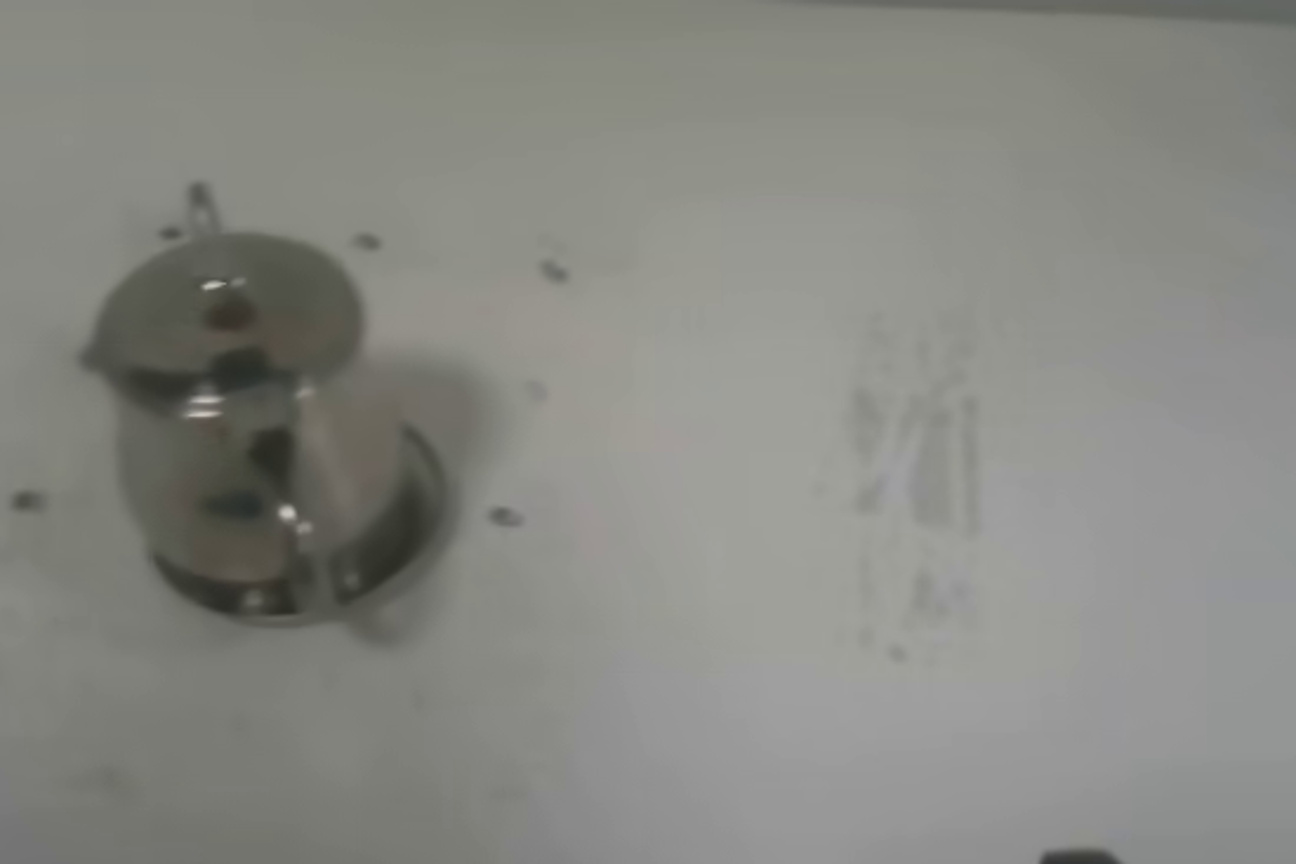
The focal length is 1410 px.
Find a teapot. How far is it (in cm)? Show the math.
Location: (248, 424)
Edges: (169, 247), (342, 608)
Span in pixels = √((342 - 169)² + (608 - 247)²) = 400 px
Actual span ≈ 11.8 cm
Distance = focal length · actual span / span in pixels = 1410 · 11.8 / 400 = 41.6 cm
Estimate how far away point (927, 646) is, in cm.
45.1
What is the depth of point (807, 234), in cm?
59.0
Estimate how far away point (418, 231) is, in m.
0.584
